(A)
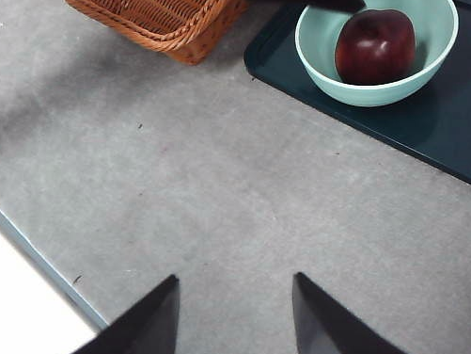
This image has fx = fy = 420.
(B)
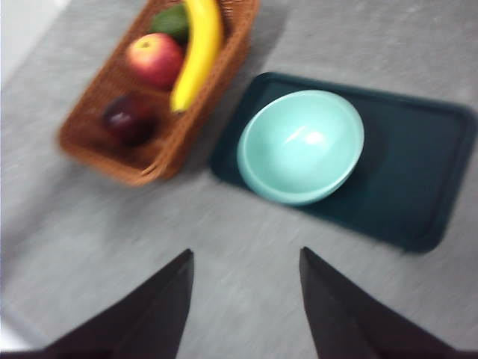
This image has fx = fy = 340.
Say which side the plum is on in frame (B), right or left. left
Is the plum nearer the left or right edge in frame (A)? right
